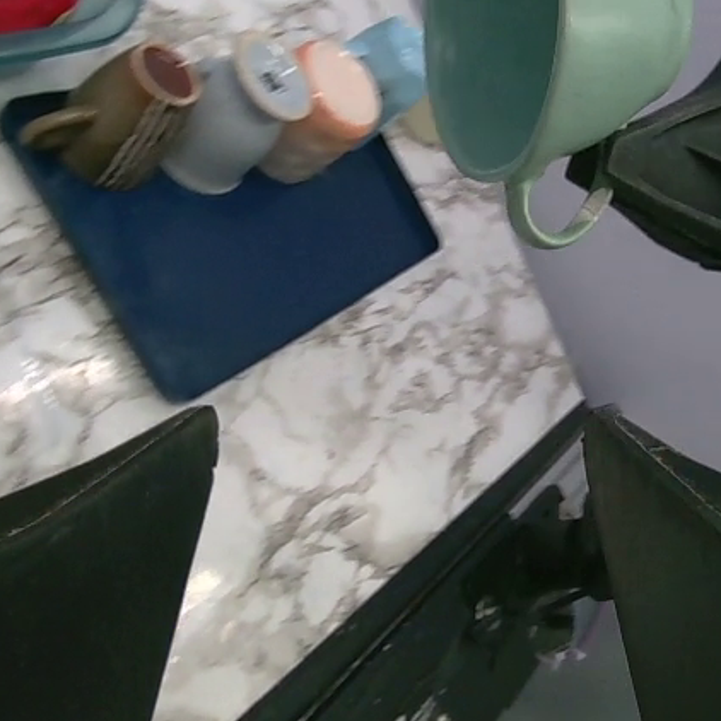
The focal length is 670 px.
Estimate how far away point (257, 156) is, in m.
0.480
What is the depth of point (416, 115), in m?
0.710
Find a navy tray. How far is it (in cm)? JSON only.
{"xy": [211, 284], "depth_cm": 47.8}
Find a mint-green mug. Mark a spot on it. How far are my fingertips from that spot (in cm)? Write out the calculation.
Where the fingertips would meet: pixel (397, 420), depth: about 14.9 cm
Mint-green mug: pixel (521, 19), depth: about 22.5 cm
Ahead = object depth - fingertip depth = 22.5 - 14.9 = 7.6 cm
Right of the fingertips: about 3.9 cm
Down from the fingertips: about -12.6 cm
Distance = sqrt(ahead^2 + right^2 + down^2) = sqrt(7.6^2 + 3.9^2 + (-12.6)^2) = 15.2 cm
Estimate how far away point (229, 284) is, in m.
0.491
